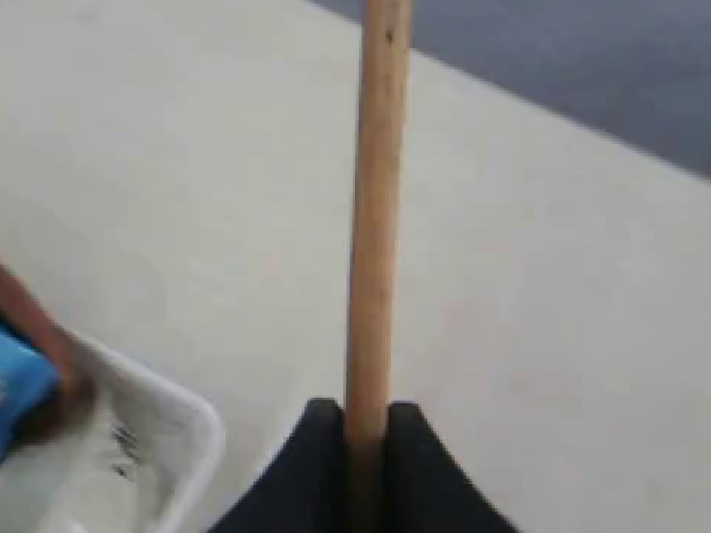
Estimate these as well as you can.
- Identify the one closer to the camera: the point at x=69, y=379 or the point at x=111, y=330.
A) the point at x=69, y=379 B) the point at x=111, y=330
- A)
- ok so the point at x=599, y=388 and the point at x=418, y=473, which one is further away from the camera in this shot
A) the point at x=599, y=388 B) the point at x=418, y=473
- A)
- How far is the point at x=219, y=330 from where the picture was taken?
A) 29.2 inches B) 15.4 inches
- B)
